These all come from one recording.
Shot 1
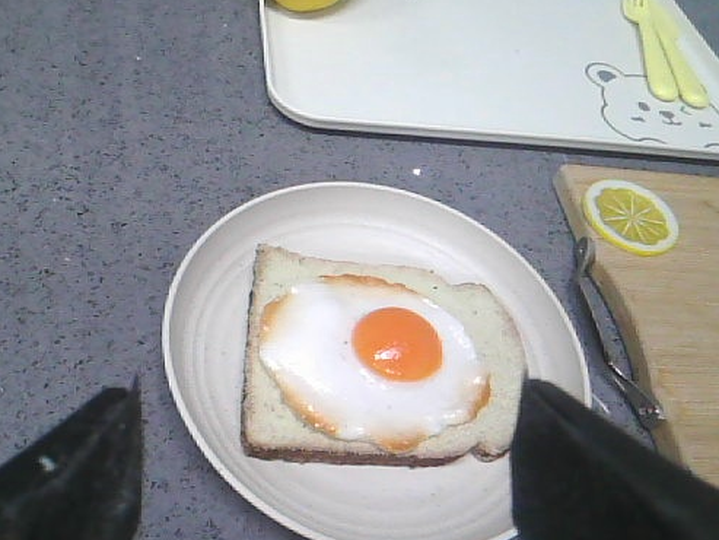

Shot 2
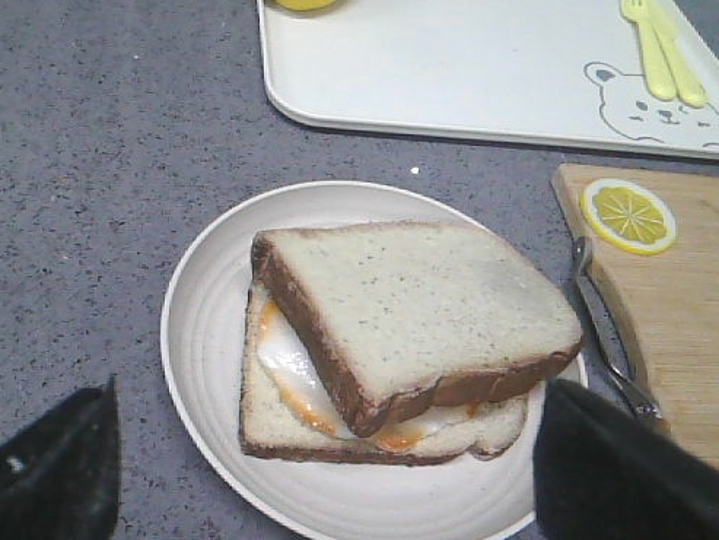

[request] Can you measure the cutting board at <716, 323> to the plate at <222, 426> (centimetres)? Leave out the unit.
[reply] 27.4
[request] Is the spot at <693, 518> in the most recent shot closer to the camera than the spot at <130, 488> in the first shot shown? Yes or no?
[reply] yes
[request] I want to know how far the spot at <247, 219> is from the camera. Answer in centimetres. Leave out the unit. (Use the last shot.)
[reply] 35.9
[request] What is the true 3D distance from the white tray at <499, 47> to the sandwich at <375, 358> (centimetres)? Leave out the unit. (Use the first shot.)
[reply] 33.2
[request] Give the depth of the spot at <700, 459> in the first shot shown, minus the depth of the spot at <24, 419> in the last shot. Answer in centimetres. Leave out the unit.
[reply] 5.3
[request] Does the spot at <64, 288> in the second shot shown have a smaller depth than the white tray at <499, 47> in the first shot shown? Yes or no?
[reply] yes
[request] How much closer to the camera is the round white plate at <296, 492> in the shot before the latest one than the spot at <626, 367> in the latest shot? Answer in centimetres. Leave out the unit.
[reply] 8.5
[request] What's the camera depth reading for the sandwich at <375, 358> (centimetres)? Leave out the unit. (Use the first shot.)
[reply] 31.8
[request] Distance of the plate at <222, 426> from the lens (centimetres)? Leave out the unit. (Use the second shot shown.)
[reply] 30.2
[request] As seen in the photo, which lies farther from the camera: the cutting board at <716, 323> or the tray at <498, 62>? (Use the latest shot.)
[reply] tray
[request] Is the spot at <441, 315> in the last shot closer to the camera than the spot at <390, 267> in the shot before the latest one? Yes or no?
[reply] yes
